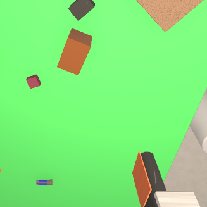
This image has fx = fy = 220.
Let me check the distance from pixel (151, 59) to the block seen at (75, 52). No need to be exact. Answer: Approx. 165 millimetres
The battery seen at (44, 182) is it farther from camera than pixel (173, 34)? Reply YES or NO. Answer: YES
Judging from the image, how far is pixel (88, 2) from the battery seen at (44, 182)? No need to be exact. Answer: Approx. 518 millimetres
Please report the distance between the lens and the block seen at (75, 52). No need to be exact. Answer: Approx. 385 millimetres
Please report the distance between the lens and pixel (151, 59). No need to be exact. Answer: Approx. 466 millimetres
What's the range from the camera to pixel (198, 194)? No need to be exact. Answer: Approx. 1758 millimetres
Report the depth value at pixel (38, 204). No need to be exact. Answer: Approx. 732 millimetres
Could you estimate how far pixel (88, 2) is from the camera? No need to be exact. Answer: Approx. 365 millimetres
